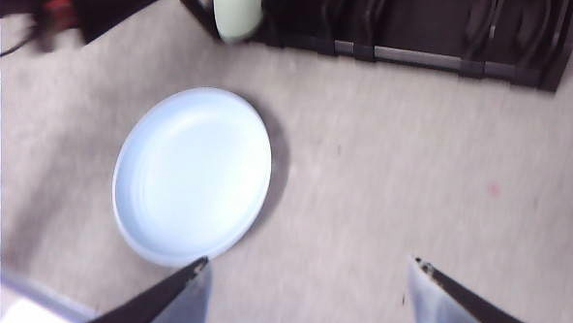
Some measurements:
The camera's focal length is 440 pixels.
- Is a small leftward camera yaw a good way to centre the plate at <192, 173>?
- yes
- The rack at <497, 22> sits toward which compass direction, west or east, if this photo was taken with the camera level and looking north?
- east
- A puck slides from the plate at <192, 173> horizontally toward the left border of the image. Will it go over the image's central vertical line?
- no
